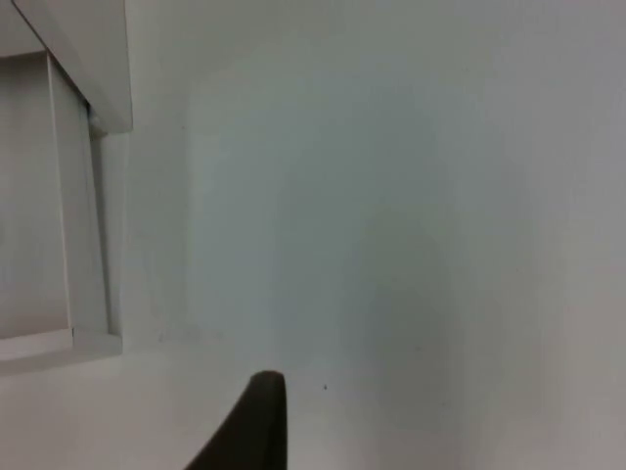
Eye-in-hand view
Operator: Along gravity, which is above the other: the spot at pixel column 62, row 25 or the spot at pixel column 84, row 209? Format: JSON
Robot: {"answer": "spot at pixel column 62, row 25"}
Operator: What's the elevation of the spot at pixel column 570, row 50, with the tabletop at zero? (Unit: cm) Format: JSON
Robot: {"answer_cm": 0.0}
